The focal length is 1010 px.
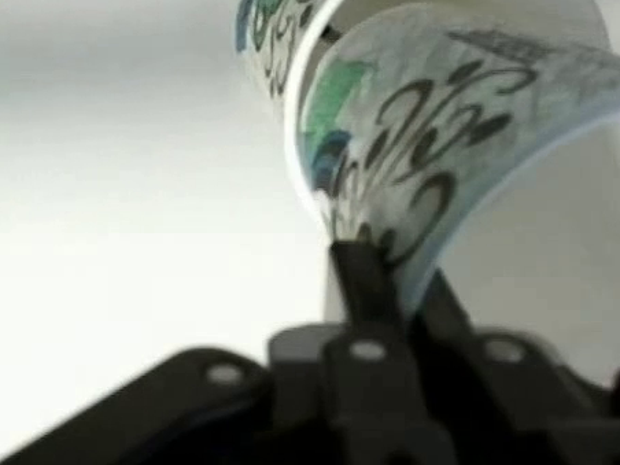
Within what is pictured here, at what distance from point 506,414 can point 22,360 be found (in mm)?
288

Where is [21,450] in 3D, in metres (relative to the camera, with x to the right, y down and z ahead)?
(-0.030, 0.023, 0.103)

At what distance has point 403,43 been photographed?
216 millimetres

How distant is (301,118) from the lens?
241 millimetres

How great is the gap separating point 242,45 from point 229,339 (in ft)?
0.405

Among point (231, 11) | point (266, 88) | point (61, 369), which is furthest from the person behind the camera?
point (61, 369)

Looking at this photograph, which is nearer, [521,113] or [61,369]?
[521,113]

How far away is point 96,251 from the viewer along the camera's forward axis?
36.5 cm

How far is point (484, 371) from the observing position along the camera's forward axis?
0.127 metres

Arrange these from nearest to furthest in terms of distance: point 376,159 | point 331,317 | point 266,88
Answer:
1. point 331,317
2. point 376,159
3. point 266,88

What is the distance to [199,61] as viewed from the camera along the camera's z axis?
35.1 cm

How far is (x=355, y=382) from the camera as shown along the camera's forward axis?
0.122 m

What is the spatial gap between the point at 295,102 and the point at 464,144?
0.283 ft

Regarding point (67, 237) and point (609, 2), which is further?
point (609, 2)

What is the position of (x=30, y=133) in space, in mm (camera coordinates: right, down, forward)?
(-97, -34, 340)

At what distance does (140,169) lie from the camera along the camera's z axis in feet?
1.175

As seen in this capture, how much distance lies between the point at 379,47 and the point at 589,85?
7.1cm

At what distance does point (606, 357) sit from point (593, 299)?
13 mm

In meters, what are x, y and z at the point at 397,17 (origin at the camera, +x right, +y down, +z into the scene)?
(0.020, -0.050, 0.236)

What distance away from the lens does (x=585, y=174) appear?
0.745ft

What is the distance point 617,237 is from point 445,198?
8.0 centimetres

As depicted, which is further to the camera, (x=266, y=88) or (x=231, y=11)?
(x=231, y=11)

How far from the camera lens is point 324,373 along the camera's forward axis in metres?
0.125
